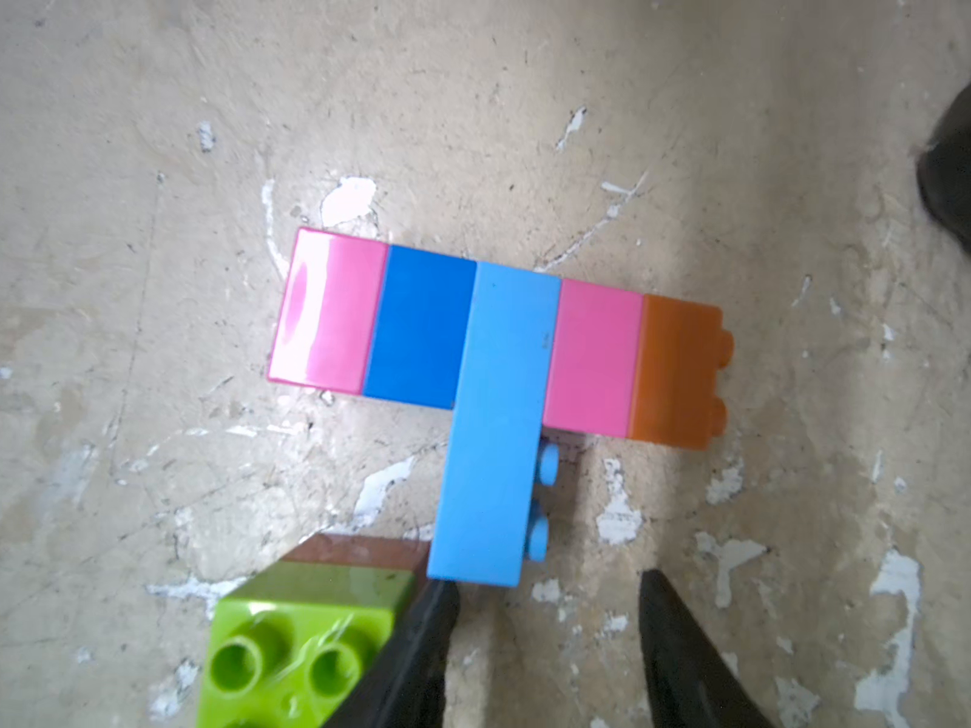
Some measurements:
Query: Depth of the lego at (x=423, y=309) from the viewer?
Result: Around 88 mm.
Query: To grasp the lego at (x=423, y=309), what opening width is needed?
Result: Around 19 mm.
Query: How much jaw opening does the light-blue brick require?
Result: Around 19 mm.
